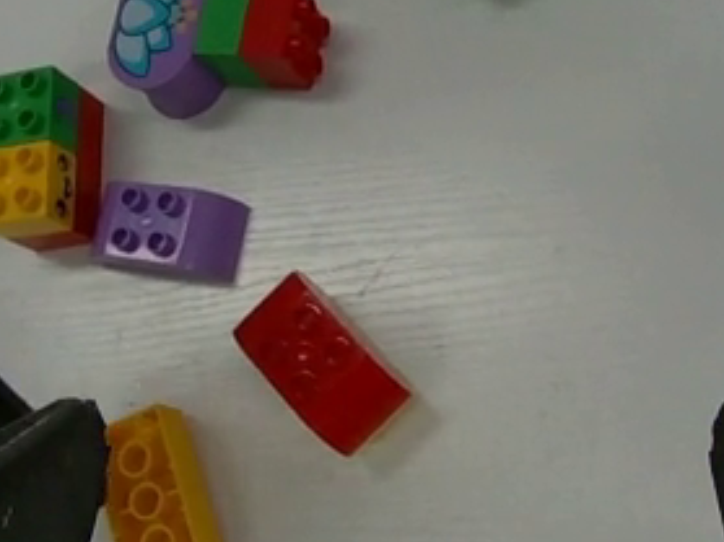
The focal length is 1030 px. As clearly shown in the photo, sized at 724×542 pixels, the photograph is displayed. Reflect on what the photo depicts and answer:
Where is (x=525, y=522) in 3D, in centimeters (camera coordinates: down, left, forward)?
(8.5, -5.6, 34.4)

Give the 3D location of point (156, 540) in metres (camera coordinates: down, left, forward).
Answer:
(0.096, 0.073, 0.367)

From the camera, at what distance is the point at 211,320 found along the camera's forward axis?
39.9cm

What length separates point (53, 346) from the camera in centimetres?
41.8

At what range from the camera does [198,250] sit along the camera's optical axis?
15.42 inches

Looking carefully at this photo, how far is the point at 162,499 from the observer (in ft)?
1.201

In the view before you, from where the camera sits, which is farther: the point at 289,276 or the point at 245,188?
the point at 245,188

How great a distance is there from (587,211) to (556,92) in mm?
48

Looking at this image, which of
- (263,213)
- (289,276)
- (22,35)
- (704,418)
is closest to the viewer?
(704,418)

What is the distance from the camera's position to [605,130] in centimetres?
37.0

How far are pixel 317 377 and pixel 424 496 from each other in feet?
0.193

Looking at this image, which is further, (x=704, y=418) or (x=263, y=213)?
(x=263, y=213)

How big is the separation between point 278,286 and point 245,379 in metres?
0.048

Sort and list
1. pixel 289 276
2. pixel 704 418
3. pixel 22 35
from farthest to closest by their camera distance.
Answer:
pixel 22 35
pixel 289 276
pixel 704 418

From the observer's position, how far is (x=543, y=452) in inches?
13.71

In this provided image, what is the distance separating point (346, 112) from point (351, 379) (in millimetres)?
117

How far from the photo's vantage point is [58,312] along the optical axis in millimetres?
422

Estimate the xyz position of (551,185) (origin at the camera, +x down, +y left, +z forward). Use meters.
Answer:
(-0.031, -0.069, 0.371)

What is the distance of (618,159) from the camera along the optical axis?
1.199 feet

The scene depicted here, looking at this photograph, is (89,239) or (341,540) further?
(89,239)

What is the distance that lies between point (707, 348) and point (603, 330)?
0.035m

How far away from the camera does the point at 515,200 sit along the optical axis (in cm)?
37.4
